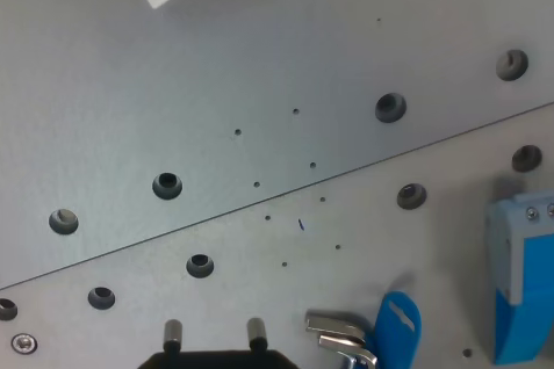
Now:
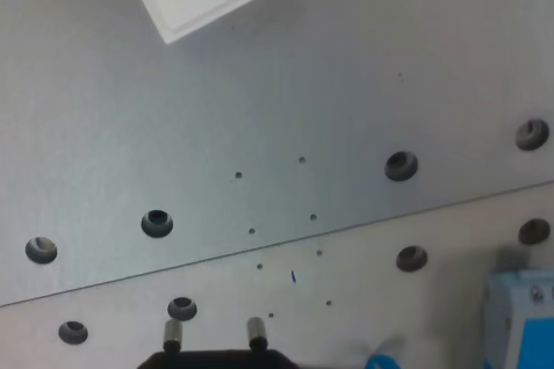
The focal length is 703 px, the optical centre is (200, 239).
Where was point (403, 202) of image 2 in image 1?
[396, 141]
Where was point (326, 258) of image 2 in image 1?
[330, 203]
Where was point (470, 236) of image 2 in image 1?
[465, 168]
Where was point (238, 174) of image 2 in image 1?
[237, 131]
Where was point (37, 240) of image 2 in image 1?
[59, 213]
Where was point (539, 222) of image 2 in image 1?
[530, 148]
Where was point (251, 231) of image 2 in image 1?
[256, 184]
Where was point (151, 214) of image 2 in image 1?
[161, 177]
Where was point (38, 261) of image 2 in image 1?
[62, 233]
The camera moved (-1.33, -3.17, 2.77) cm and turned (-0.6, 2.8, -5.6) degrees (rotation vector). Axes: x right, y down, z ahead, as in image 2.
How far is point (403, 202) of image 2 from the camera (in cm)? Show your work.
In image 1: (396, 141)
Lens distortion: small
Without the rotation = (396, 141) rotated by (0.6, -2.8, 5.6) degrees = (369, 153)
Parallax in y = 153 - 202 = -49 px
Pixels from centre = 153 - 239 = -86 px
Depth = (focal length * move down - pixels from centre * move ahead) / parallax = (703 * (-3.17) - (-86) * 2.77) / (-49) = (-2228.51 - (-238.22)) / (-49) = -1990.29 / (-49) = 40.6 cm
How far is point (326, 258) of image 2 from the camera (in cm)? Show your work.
In image 1: (330, 203)
Lens distortion: small
Without the rotation = (330, 203) rotated by (0.6, -2.8, 5.6) degrees = (298, 207)
Parallax in y = 207 - 258 = -51 px
Pixels from centre = 207 - 239 = -32 px
Depth = (focal length * move down - pixels from centre * move ahead) / parallax = (703 * (-3.17) - (-32) * 2.77) / (-51) = (-2228.51 - (-88.64)) / (-51) = -2139.87 / (-51) = 42.0 cm
